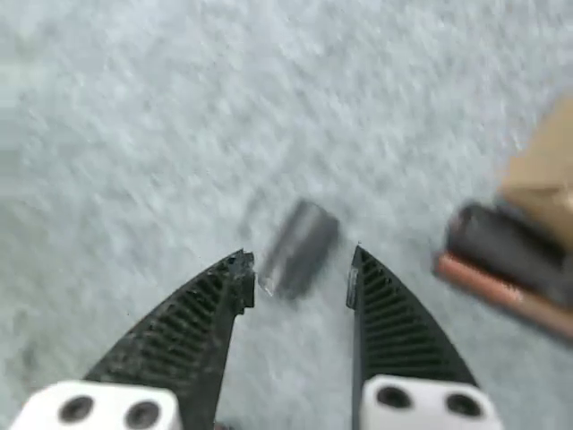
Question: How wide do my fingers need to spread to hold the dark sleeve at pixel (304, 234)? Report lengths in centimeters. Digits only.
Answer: 2.1

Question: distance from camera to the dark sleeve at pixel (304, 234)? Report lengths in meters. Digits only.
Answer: 0.145

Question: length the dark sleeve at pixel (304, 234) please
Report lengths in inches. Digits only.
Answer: 1.5

